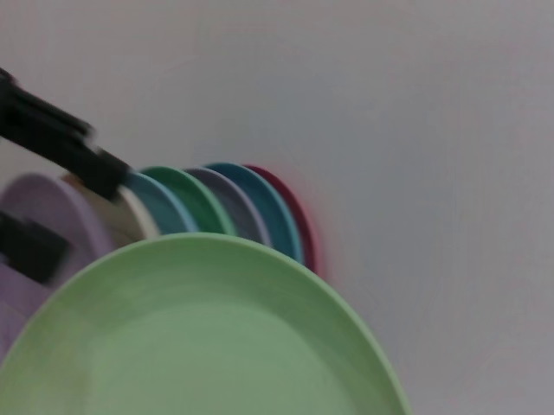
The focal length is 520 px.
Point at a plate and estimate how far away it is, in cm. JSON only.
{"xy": [270, 203], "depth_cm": 48.1}
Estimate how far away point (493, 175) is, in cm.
41.2
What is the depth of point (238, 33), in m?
0.527
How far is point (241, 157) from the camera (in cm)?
53.8
